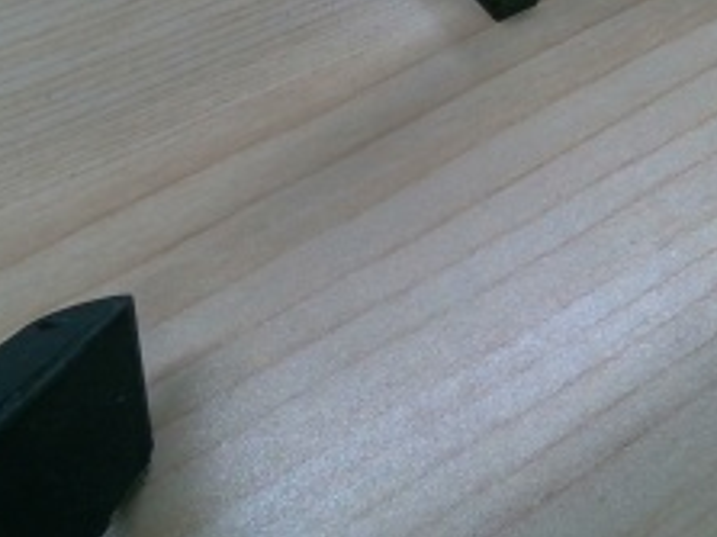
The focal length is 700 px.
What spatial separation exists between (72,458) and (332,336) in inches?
2.76

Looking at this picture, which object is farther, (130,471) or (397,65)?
(397,65)

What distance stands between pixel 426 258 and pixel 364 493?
5.1 centimetres

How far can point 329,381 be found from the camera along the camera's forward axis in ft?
0.456

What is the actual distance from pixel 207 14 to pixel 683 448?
155 mm

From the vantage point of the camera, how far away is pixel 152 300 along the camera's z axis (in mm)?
149

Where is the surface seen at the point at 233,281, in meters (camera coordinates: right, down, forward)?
(-0.026, 0.003, 0.150)

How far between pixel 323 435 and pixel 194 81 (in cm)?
9.5

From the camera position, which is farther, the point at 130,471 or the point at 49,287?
the point at 49,287

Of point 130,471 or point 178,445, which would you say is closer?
point 130,471

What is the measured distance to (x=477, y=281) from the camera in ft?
0.484

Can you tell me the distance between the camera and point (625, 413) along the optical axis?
13.3 cm

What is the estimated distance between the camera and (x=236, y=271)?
0.151 metres

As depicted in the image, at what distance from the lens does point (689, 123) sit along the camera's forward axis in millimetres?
164

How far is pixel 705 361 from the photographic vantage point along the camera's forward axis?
137 millimetres

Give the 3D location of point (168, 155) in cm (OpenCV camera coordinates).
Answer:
(-4.4, -2.6, 16.7)

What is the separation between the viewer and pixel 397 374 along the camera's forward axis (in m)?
0.139

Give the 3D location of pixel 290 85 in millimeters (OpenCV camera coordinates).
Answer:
(-16, -45, 175)

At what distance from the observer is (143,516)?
129 millimetres

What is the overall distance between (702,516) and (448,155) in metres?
0.092
